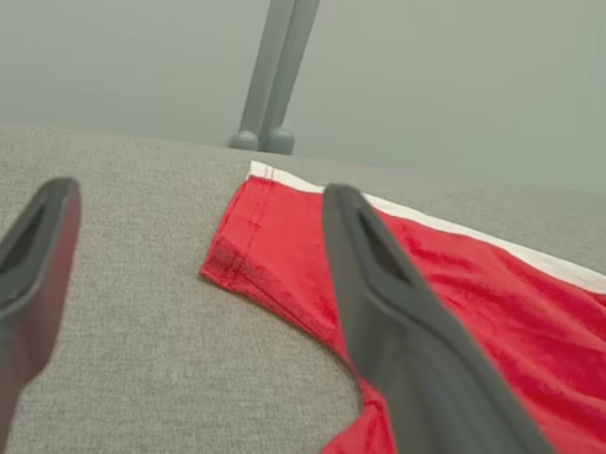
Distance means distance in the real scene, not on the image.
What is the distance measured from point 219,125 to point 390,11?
0.836ft

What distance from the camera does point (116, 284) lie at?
0.941ft

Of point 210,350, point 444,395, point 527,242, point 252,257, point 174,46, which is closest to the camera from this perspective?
point 444,395

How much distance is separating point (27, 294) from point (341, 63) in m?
0.75

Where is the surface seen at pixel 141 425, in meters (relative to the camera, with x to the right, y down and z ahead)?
(-0.062, 0.076, 0.232)

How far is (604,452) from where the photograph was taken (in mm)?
267

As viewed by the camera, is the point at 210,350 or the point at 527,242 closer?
the point at 210,350

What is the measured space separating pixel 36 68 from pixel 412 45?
474 millimetres

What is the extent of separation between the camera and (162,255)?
1.034ft

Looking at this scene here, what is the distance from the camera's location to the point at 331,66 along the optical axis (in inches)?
30.85

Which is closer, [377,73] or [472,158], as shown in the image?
[377,73]

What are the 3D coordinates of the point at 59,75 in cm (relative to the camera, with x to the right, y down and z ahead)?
(-28.2, -17.7, 66.1)

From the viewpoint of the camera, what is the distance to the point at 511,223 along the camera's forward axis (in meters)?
0.48

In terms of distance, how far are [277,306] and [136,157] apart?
0.568 ft

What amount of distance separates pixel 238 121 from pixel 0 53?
30.4cm

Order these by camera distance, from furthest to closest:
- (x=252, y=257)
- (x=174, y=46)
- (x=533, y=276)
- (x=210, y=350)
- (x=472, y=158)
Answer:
(x=472, y=158), (x=174, y=46), (x=533, y=276), (x=252, y=257), (x=210, y=350)

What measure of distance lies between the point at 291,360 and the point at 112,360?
81 mm

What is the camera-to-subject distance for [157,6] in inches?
25.67

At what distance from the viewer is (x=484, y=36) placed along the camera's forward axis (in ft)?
2.71

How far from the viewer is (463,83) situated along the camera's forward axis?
85.9 cm

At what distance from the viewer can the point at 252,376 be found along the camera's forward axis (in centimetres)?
26.9

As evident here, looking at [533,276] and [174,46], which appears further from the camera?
[174,46]

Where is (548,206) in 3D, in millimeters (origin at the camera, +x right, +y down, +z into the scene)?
(200, -19, 547)
